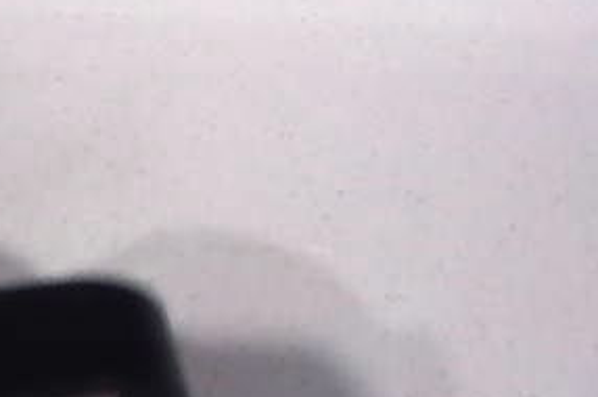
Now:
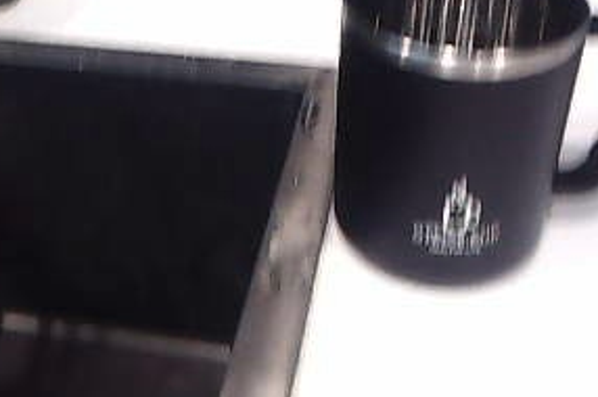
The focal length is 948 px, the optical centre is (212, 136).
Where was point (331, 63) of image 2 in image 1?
out of view
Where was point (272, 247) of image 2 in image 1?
out of view
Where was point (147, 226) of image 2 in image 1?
out of view
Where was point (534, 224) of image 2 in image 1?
out of view
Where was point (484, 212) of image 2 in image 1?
out of view
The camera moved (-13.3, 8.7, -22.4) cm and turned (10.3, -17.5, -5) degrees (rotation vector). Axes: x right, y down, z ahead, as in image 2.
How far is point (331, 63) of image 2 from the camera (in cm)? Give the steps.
Match in image 1: out of view, so can't triangulate
Depth ≈ 50.9 cm
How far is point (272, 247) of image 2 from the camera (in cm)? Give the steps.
Match in image 1: out of view, so can't triangulate
Depth ≈ 39.0 cm
